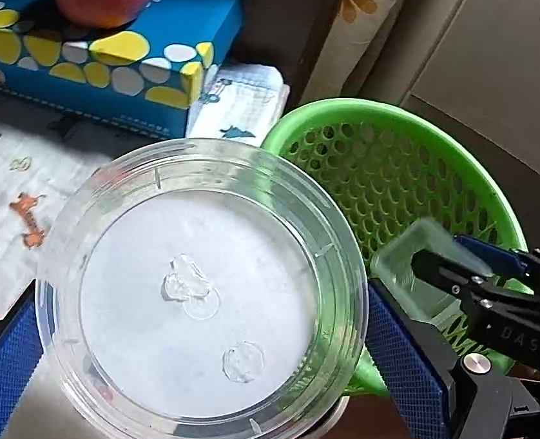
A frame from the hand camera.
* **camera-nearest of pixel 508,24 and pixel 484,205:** pixel 484,205
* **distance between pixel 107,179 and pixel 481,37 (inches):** 24
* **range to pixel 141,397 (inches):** 4
